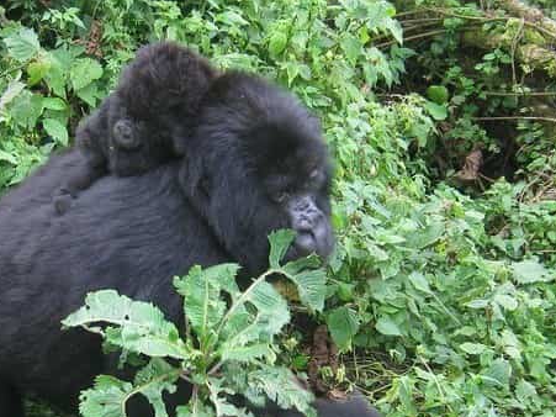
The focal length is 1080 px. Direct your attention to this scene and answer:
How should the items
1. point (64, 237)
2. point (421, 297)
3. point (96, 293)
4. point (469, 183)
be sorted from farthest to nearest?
point (469, 183) > point (421, 297) > point (64, 237) > point (96, 293)

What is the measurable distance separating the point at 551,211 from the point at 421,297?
1183mm

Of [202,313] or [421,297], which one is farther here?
[421,297]

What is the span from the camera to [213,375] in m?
3.12

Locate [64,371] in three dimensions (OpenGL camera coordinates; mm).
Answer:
(-714, -547, -3562)

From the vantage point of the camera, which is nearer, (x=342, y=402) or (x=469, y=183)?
(x=342, y=402)

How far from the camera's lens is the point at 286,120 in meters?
3.79

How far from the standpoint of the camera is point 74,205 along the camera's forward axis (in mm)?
3669

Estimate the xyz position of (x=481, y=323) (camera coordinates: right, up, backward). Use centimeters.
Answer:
(80, -46, -427)

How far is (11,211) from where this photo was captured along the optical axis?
3798mm

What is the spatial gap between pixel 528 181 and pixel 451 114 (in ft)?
2.73

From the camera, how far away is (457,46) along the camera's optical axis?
631 centimetres

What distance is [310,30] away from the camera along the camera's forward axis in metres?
5.08

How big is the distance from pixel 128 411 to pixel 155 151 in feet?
3.06

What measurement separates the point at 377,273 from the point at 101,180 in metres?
1.19

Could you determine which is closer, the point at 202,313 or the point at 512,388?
the point at 202,313

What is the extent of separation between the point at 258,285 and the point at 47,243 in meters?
0.80

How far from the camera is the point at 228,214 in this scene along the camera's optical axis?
3673mm

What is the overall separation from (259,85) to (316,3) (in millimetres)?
1409

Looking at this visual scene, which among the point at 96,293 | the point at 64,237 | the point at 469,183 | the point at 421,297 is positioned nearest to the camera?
the point at 96,293

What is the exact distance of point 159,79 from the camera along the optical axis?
3.80 meters

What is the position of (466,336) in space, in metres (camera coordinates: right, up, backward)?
(0.75, -0.51, -4.26)

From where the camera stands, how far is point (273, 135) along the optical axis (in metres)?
3.75
